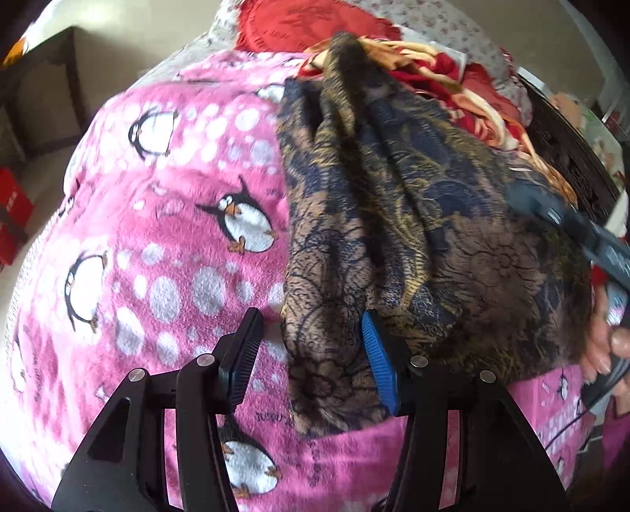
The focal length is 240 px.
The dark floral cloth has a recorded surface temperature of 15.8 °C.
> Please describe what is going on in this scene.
A pink fabric with penguins and pale spots is spread out, with a dark cloth in a floral pattern lying on top of it. Black gripper jaws reach in from the bottom, and a hand holding a dark device is visible at the right. More red and patterned fabrics are piled toward the back.
> In this image, which is closer: the spot at column 170, row 303 or the spot at column 424, row 434?
the spot at column 424, row 434
> depth of the spot at column 338, row 345
107 mm
> From the camera's point of view, how much farther is the pink penguin blanket at column 165, row 244 than the spot at column 486, row 388?
59 mm
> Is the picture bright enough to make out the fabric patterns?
Yes, it's bright enough.
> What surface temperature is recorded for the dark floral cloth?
The recorded surface temperature is 15.8 °C.
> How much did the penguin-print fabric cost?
The photo can't show that.
> Give me the depth of the spot at column 365, row 231.
124 mm
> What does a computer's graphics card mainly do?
It mainly processes and renders images for the display.
